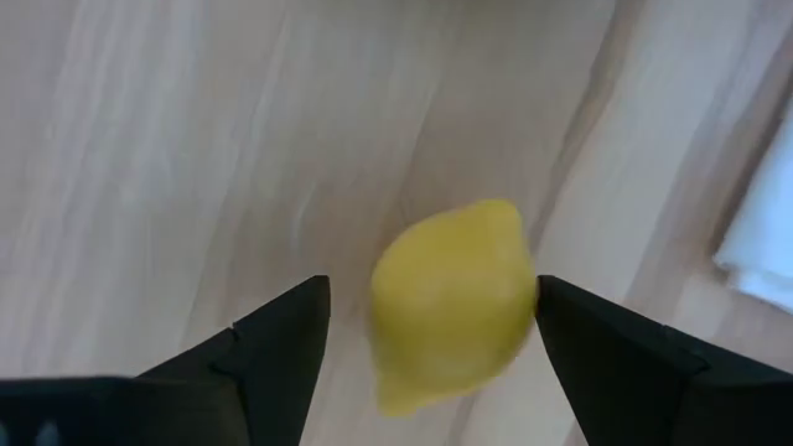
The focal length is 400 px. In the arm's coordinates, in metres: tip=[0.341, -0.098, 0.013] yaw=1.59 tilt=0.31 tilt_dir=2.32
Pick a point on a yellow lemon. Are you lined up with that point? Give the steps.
Yellow lemon: pixel (452, 301)
Going straight down, the gripper lands at: (437, 297)
Offset right in the picture ~ -0.001 m
Offset up in the picture ~ 0.003 m
Picture right, in the arm's axes = (cos(yaw), sin(yaw)) = (cos(1.59), sin(1.59)) = (-0.019, 1.000)
Picture up, in the arm's axes = (-sin(yaw), cos(yaw)) = (-1.000, -0.019)
Move = offset right * picture right + offset up * picture up = -0.001 * (-0.019, 1.000) + 0.003 * (-1.000, -0.019) = (-0.003, -0.001) m
Target = tip + move = (0.341, -0.098) + (-0.003, -0.001) = (0.338, -0.099) m
Distance to move = sqrt((-0.003)**2 + (-0.001)**2) = 0.003 m
Lined up (within 0.02 m)? 0.003 < 0.02, so yes
